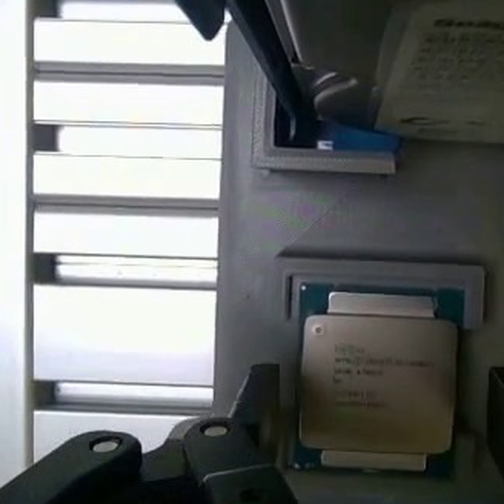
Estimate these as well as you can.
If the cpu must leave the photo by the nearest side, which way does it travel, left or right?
right

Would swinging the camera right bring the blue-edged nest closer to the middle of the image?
yes

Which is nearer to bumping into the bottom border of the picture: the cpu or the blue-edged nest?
the cpu

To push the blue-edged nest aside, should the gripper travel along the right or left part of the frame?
right

